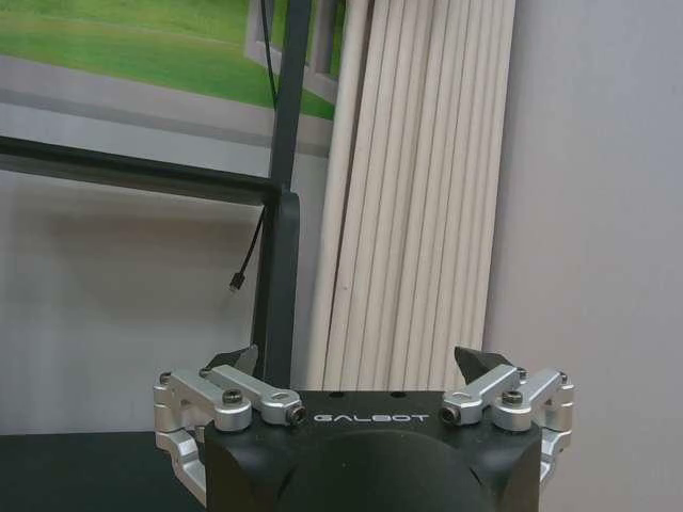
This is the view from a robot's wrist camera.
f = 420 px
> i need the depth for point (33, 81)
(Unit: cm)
It's 76.8 cm away.
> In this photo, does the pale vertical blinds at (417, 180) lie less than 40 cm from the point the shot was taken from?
no
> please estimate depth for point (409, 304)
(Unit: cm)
Looks like 84.9 cm.
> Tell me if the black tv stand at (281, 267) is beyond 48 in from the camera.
no
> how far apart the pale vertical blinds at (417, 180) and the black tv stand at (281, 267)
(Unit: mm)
I get 351 mm.
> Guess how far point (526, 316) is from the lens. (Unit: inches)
I'd estimate 32.2 in.
